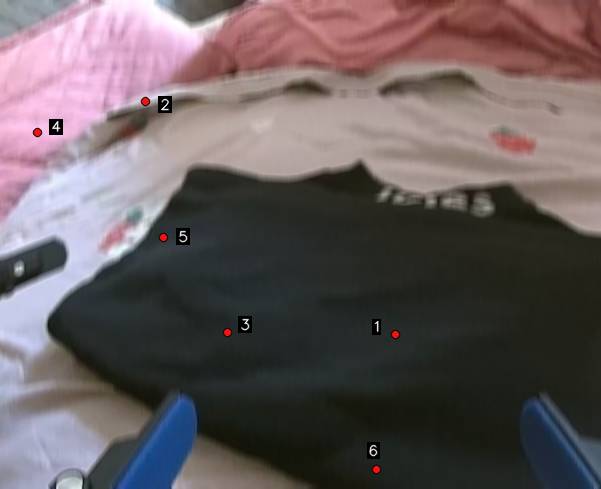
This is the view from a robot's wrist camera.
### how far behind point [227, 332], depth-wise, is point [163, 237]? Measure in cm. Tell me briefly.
10.2cm farther.

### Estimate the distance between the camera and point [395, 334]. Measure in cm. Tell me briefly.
20.5cm from the camera.

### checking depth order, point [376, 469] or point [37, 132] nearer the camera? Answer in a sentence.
It looks like point [376, 469] is nearer.

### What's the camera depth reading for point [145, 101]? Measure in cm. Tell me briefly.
61.3cm.

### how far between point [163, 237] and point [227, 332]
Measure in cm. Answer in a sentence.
It comes to 13.8cm.

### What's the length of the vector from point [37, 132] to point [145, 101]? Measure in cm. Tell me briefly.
About 21.6cm, straight-line.

